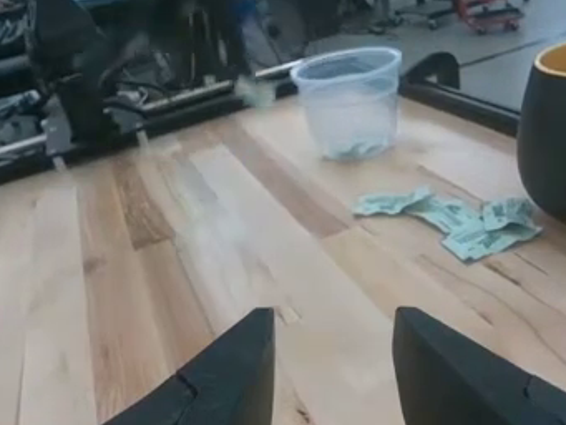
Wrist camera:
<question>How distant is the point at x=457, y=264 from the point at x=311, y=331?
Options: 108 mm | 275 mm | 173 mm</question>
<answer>108 mm</answer>
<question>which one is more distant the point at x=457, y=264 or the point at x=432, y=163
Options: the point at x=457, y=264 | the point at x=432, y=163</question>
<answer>the point at x=432, y=163</answer>
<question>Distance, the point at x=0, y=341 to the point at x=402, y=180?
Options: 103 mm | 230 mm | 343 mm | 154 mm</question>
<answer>343 mm</answer>
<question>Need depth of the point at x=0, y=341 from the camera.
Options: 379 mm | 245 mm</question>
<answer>379 mm</answer>
